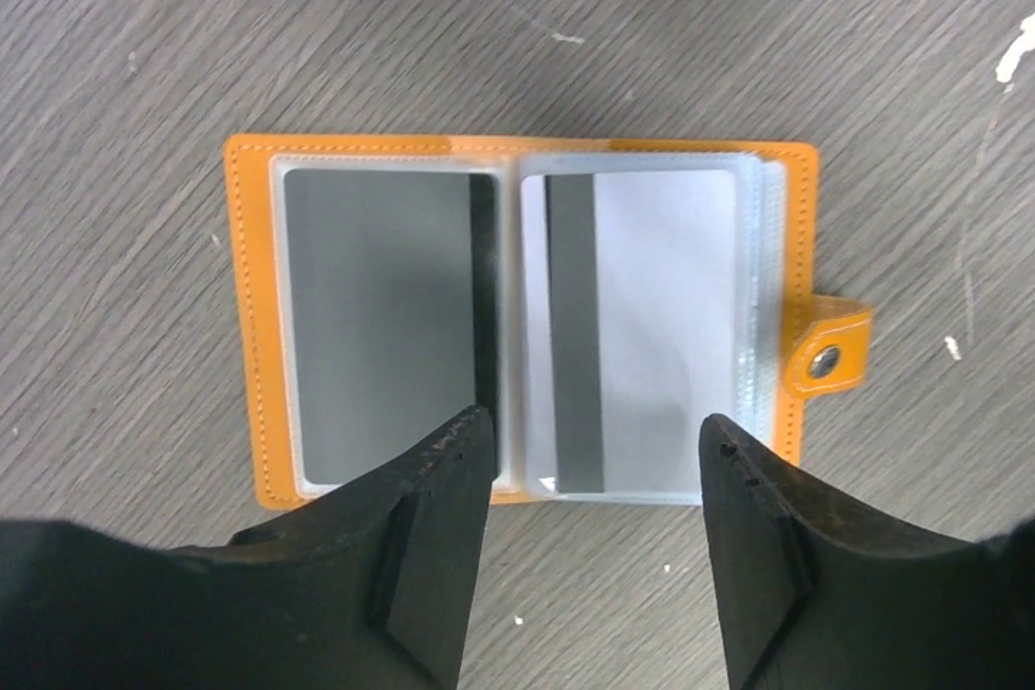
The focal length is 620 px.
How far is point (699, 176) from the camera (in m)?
0.155
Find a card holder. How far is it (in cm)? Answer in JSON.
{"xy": [390, 266], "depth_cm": 16.5}
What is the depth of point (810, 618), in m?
0.069
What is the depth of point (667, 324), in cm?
16.3
